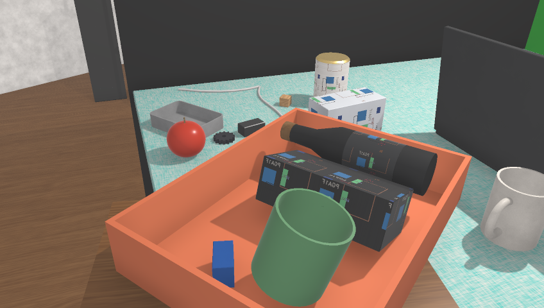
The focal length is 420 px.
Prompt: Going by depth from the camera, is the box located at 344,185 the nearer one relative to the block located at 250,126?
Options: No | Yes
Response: Yes

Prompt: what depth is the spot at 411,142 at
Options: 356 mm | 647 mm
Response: 647 mm

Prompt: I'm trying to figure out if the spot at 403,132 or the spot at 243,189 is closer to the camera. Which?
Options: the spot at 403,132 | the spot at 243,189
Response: the spot at 243,189

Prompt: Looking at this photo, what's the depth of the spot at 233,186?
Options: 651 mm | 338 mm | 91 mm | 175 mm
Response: 651 mm

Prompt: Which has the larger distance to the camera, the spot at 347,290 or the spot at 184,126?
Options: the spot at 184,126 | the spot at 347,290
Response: the spot at 184,126

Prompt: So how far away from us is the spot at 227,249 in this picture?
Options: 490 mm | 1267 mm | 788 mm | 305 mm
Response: 490 mm

